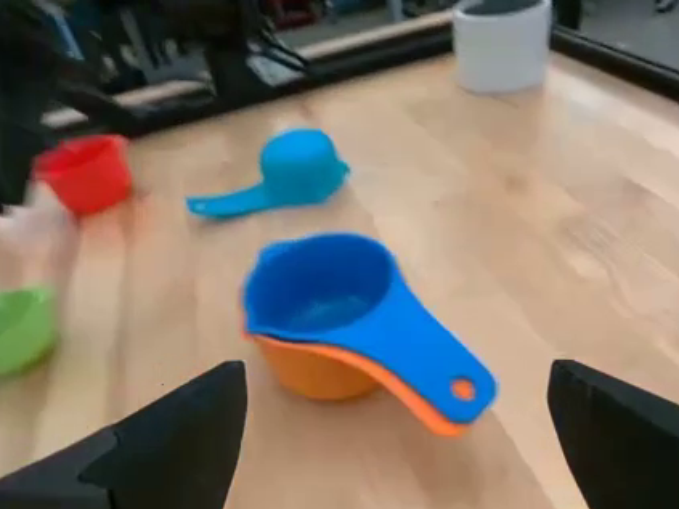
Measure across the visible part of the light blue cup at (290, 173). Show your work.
Actual size ≈ 10.2 cm
Edges: (230, 217), (332, 144)
Size in pixels = sqrt((332 - 230)^2 + (217 - 144)^2) = 125 px
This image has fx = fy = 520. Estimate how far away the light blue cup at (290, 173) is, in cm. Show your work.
Distance from the camera = focal length * actual size / size in pixels = 520 * 10.2 / 125 = 42.4 cm
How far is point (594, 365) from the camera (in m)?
0.26
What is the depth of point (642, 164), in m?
0.39
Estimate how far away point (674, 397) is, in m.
0.24
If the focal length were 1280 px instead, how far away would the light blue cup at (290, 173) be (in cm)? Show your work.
Distance from the camera = focal length * actual size / size in pixels = 1280 * 10.2 / 125 = 104.4 cm
